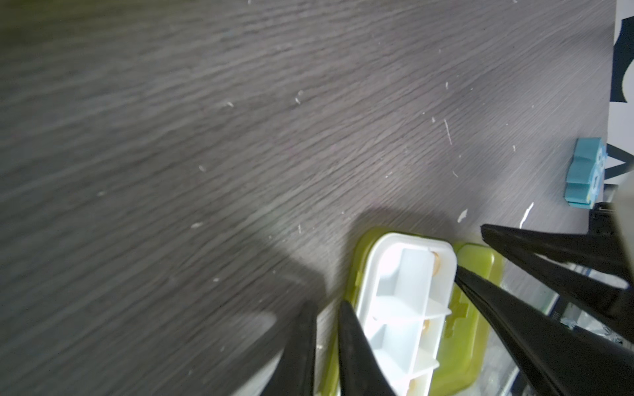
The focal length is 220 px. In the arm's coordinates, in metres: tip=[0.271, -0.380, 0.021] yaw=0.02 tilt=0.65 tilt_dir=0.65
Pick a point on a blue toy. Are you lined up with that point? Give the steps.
Blue toy: at (584, 178)
Going straight down, the gripper lands at: (317, 311)
Offset right in the image: about 0.333 m
Offset up in the image: about 0.044 m
Image right, in the arm's axes = (cos(yaw), sin(yaw)) = (cos(0.02), sin(0.02)) = (1.000, 0.020)
Image up, in the arm's axes = (-sin(yaw), cos(yaw)) = (-0.020, 1.000)
Move = offset right * image right + offset up * image up = 0.333 * (1.000, 0.020) + 0.044 * (-0.020, 1.000) = (0.332, 0.051) m
New position = tip + move = (0.271, -0.380) + (0.332, 0.051) = (0.603, -0.329) m
Distance to move = sqrt(0.332^2 + 0.051^2) = 0.336 m
Lined up (within 0.02 m)? 0.336 >= 0.02, so no
